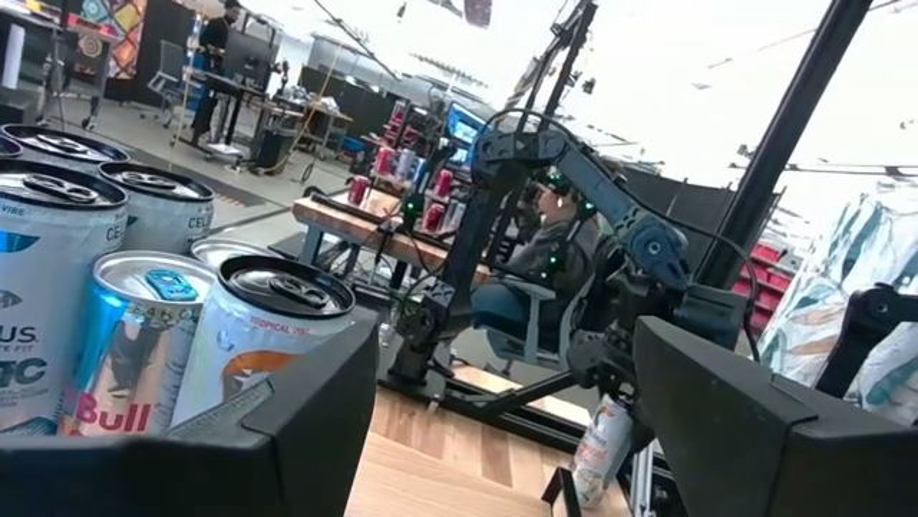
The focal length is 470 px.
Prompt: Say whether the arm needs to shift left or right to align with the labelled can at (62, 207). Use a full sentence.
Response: Compared with the jaws, the labelled can at (62, 207) is off to the left.

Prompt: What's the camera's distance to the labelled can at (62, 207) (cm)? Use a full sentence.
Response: The labelled can at (62, 207) lies at roughly 17.7 centimeters from the camera.

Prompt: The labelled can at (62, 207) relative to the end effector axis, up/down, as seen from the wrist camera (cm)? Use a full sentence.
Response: In the end effector frame, the vertical misalignment between the approach axis and the labelled can at (62, 207) is 1.5 centimeters up.

